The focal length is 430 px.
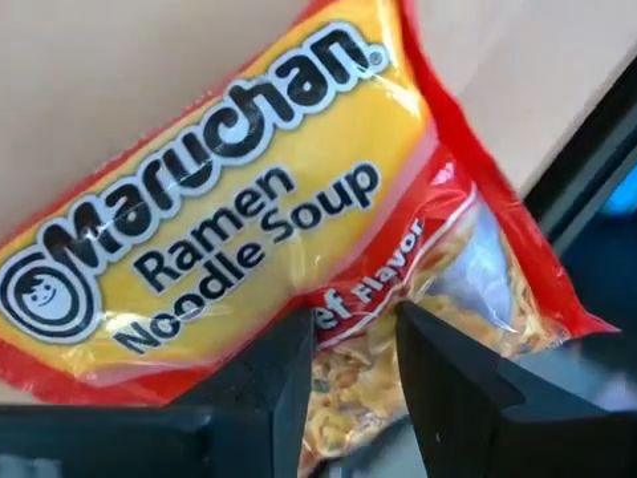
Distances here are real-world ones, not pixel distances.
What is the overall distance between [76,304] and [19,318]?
0.012 m

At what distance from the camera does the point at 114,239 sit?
88 mm

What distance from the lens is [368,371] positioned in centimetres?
11.1

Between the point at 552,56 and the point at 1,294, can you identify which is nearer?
the point at 1,294

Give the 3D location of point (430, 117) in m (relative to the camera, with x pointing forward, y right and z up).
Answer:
(0.099, 0.026, 0.028)

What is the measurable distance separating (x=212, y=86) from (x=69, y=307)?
61mm

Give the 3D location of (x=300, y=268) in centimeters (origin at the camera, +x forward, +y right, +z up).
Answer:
(9.9, -0.4, -0.7)

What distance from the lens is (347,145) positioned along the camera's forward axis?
92 millimetres

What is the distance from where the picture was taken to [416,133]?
0.096 metres

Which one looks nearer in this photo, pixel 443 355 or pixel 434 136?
pixel 443 355

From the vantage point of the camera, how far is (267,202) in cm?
9.3

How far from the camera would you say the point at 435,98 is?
0.349ft

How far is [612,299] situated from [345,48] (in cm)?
14.1

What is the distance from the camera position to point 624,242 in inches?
5.96

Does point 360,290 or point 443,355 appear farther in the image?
point 360,290

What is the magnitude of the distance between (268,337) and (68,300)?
4.5 cm

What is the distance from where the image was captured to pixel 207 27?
4.02 inches

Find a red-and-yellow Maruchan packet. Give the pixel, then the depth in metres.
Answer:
(242,227), 0.093 metres
